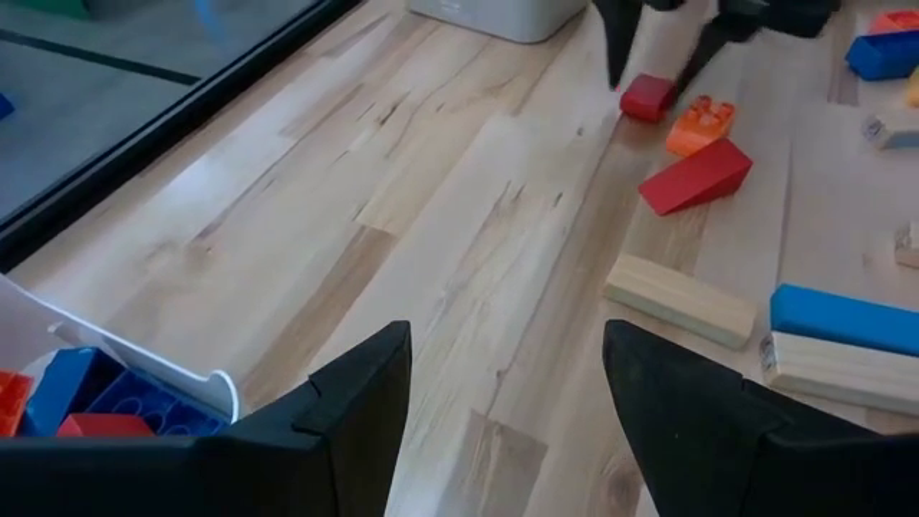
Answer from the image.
**Question:** In a Cartesian frame with y pointing up over the image, would subtracting the y of the orange block at x=704, y=124 from the y of the blue block at x=819, y=315 give a negative or positive number?
**Answer:** Negative

**Question:** From the wrist camera's view, if the gripper slides right, is it moving away from or toward the blue block at x=819, y=315?
**Answer:** Toward

**Question:** Measuring in pixels up from the bottom edge of the photo, is the orange block at x=704, y=124 at a lesser height than the blue block at x=819, y=315?
**Answer:** No

